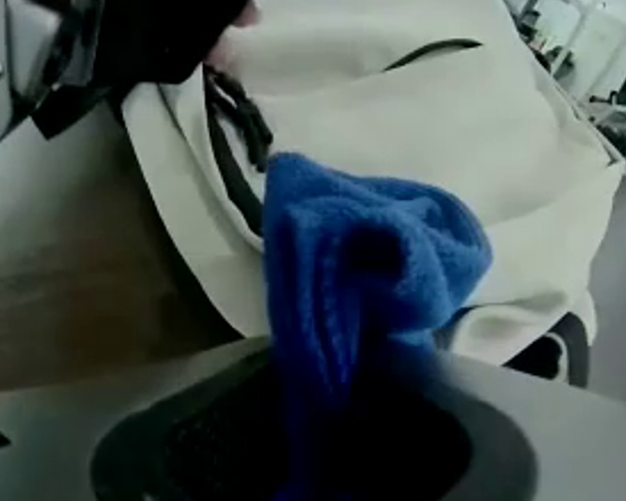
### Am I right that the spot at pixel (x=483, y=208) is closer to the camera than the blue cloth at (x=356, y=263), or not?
No.

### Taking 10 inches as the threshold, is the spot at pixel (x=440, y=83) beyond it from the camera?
No.

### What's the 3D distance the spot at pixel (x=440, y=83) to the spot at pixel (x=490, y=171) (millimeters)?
59 millimeters.

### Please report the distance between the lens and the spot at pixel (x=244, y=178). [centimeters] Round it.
15 centimeters.

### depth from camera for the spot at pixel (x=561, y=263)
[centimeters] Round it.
14 centimeters.

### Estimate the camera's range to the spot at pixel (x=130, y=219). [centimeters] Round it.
16 centimeters.

